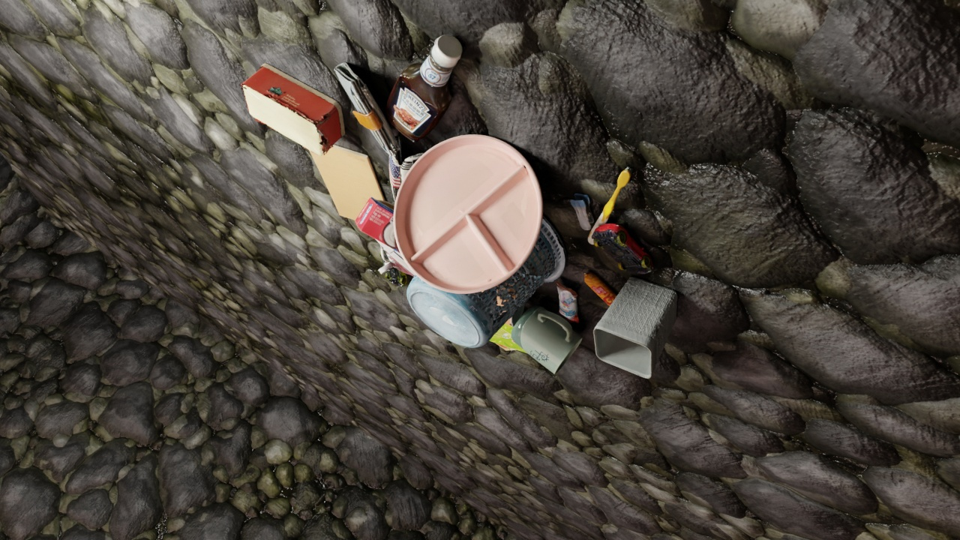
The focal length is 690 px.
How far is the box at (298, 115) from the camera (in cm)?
116.4
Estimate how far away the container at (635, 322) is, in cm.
102.8
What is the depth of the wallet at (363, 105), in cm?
103.7
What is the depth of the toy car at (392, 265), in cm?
144.8
